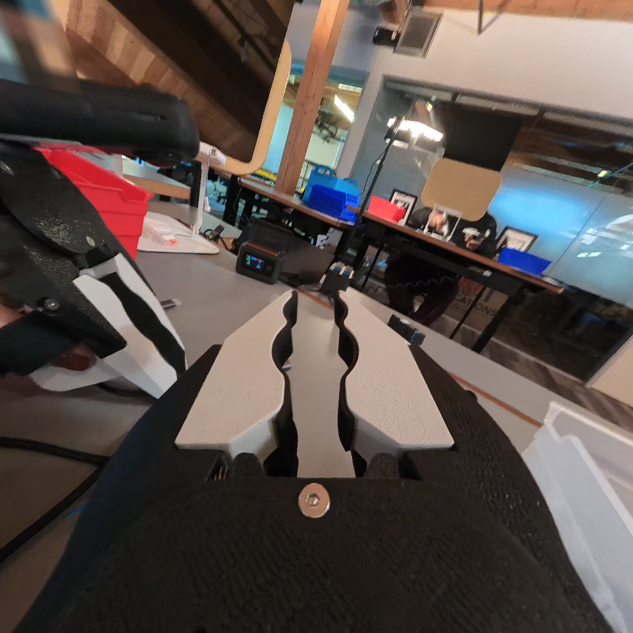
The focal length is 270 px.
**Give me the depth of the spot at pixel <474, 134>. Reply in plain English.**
It's 123 cm away.

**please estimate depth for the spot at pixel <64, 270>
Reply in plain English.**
I'd say 13 cm.

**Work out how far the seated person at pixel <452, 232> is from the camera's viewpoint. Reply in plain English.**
Depth: 147 cm.

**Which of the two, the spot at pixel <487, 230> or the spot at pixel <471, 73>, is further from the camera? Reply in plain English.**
The spot at pixel <471, 73> is further.

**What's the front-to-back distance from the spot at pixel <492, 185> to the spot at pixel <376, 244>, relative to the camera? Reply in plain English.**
Around 91 cm deeper.

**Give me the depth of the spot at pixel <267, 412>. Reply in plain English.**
It's 7 cm away.

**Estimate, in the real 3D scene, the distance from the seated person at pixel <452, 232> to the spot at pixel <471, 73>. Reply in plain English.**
It comes to 280 cm.

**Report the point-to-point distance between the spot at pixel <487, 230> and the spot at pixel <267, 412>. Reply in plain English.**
Roughly 246 cm.

